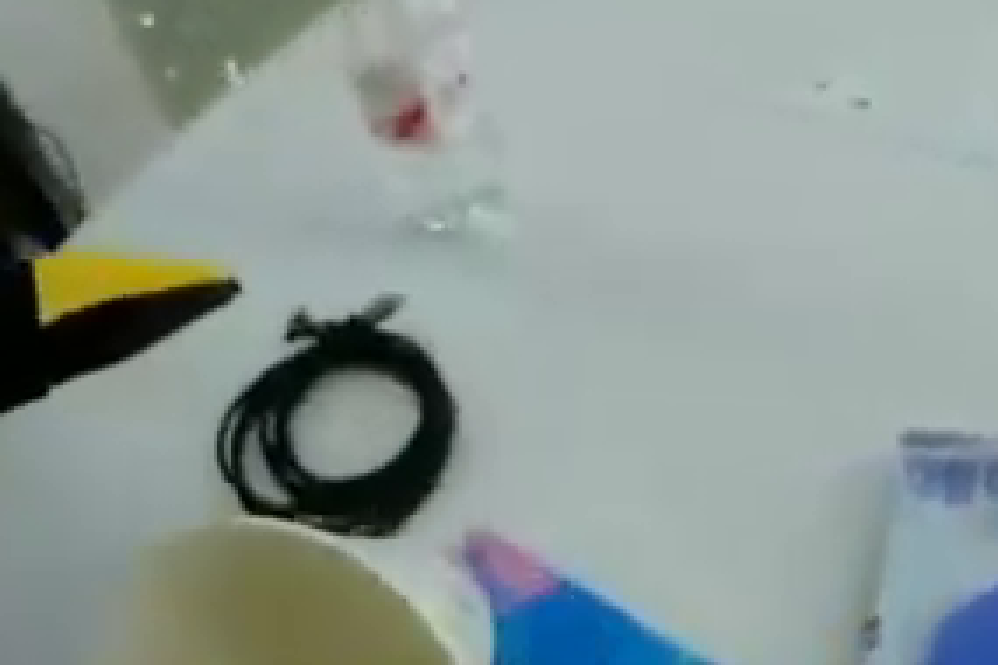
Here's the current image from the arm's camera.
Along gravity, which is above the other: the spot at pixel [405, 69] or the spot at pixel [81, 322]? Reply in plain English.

It's the spot at pixel [81, 322].

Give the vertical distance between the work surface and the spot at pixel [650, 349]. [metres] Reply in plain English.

It's 0.000 m up.

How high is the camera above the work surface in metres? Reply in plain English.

The camera is at 0.255 m.

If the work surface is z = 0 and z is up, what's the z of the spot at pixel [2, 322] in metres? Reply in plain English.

It's 0.176 m up.

